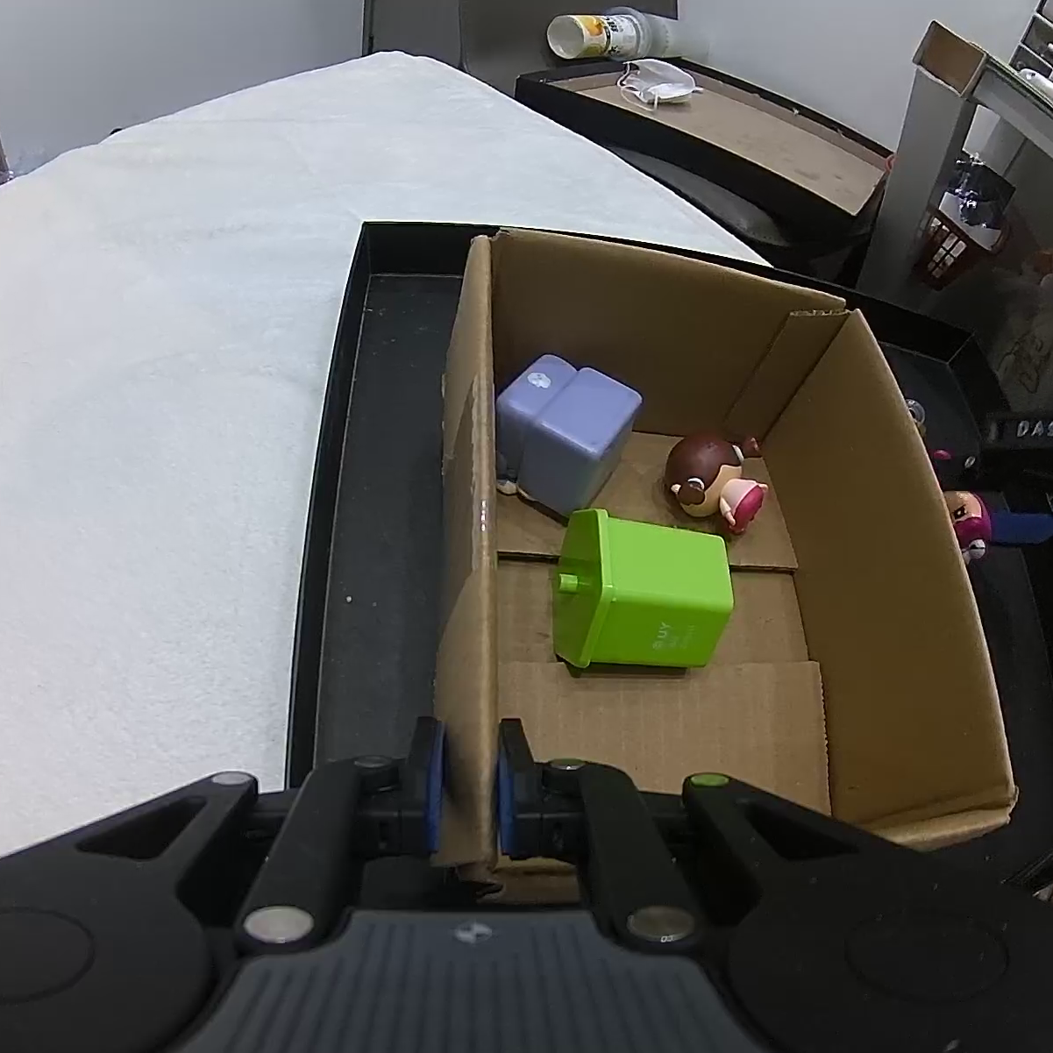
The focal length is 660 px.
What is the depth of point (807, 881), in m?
0.06
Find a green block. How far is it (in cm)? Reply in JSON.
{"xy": [641, 594], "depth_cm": 19.4}
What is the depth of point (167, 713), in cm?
21.5
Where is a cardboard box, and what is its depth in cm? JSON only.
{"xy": [891, 555], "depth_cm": 18.8}
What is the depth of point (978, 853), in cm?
21.7
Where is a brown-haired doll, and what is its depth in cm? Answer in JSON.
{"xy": [711, 485], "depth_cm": 24.1}
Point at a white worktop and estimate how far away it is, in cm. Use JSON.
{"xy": [40, 432], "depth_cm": 26.5}
